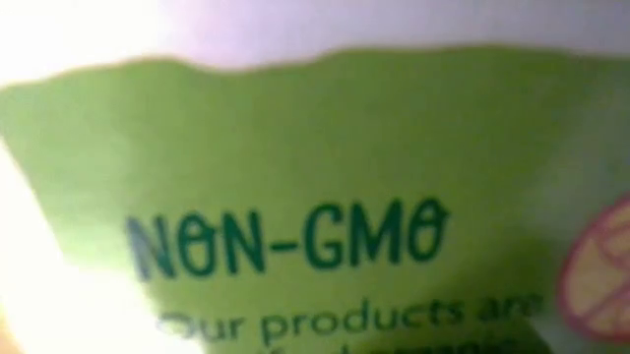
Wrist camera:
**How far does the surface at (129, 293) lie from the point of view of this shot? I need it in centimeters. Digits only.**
3.1

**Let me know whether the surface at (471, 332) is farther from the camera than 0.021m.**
Yes

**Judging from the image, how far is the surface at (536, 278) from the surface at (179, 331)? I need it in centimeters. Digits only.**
3.8

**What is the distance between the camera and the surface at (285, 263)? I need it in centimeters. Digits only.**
3.1

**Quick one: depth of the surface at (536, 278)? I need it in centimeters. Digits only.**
3.3

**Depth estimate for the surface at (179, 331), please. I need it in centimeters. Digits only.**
3.3

